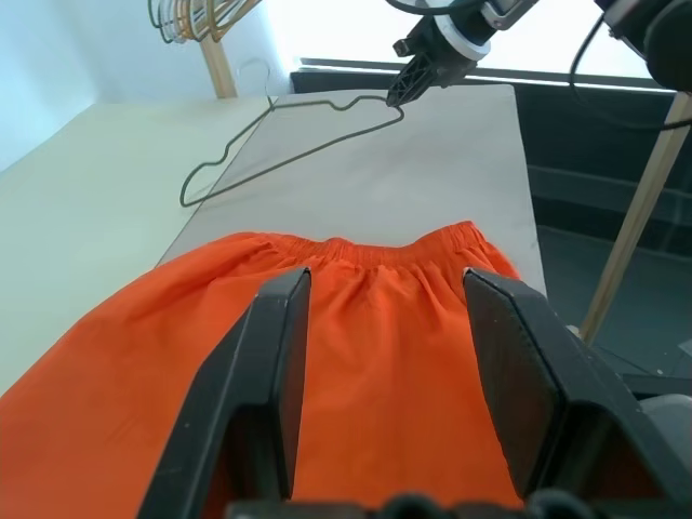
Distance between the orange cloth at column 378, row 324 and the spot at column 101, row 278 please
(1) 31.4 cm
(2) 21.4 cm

1

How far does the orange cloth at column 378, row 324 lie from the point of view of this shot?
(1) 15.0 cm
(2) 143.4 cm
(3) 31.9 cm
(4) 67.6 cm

3

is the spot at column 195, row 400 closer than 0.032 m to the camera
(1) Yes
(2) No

2

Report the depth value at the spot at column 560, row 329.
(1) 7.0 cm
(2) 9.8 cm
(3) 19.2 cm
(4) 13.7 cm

1

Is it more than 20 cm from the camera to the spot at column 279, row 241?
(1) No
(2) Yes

2

